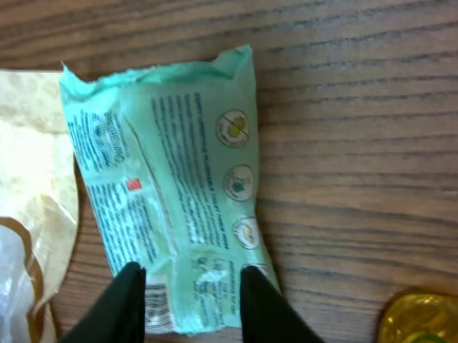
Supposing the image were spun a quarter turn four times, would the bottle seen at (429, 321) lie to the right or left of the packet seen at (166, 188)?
right
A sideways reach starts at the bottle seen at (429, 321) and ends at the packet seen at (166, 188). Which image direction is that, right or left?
left
